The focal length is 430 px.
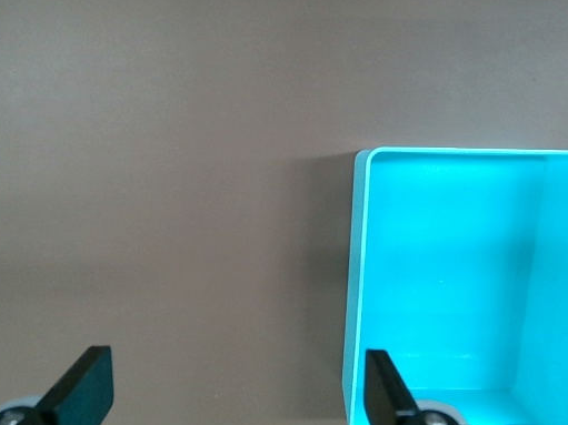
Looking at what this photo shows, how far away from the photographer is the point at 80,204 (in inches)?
19.17

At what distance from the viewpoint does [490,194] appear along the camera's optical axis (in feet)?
1.645

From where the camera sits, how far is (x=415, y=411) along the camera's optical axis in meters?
0.115

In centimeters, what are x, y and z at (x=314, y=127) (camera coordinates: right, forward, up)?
(3.3, 47.9, 9.5)

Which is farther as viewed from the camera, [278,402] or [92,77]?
[278,402]

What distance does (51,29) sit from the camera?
447 mm

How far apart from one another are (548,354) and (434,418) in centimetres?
47.4

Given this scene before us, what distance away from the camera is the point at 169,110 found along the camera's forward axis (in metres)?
0.469

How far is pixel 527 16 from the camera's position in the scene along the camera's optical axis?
1.516 ft

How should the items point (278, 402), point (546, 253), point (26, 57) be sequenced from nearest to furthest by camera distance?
1. point (26, 57)
2. point (546, 253)
3. point (278, 402)

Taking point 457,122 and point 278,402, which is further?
point 278,402

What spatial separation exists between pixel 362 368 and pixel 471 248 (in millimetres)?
194

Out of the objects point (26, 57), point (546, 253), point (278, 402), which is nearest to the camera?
point (26, 57)

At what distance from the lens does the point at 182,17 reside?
44.9 centimetres

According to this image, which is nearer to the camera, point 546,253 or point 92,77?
point 92,77

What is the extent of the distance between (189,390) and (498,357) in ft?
1.271

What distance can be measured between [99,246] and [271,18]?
324 mm

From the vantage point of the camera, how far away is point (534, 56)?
0.471m

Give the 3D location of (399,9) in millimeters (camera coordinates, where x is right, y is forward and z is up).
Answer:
(123, 456, 218)

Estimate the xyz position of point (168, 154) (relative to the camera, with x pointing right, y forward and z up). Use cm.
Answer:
(-13.0, 47.9, 6.5)

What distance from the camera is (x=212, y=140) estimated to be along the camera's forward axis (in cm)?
47.7

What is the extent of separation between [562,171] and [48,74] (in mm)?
573

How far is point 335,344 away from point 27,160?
0.421 meters
